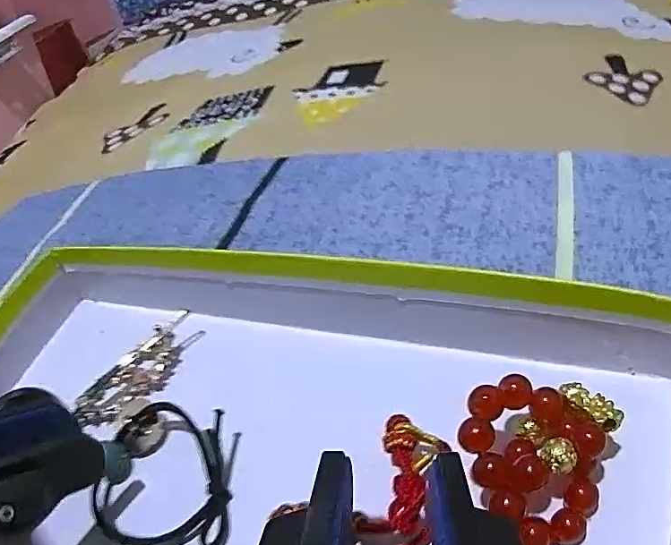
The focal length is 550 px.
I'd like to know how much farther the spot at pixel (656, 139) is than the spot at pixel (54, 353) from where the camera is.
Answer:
Around 13.2 cm, I think.
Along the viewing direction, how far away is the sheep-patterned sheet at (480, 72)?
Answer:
Approximately 54.0 cm.
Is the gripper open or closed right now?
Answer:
Open, at least partly
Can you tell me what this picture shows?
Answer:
A gripper reaches into a shallow white box with a green rim holding a red beaded bracelet, a red braided cord, a black cord loop and a sparkly gold-toned accessory, with a patterned fabric behind it.
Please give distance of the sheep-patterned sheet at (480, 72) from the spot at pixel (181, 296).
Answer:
I get 43.8 cm.
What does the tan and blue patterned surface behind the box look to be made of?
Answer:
It looks like it is made of fabric.
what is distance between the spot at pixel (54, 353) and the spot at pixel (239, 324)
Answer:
About 10.4 cm, straight-line.
